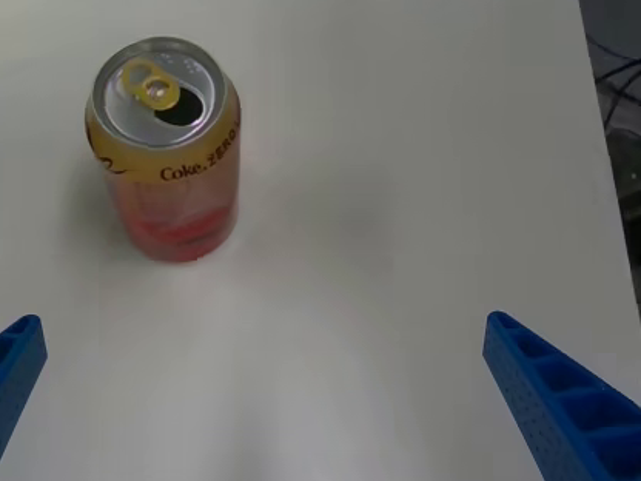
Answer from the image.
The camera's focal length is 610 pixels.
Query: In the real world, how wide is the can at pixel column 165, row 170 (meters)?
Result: About 0.063 meters across.
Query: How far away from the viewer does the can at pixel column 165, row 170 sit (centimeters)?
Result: Close to 24.1 centimeters.
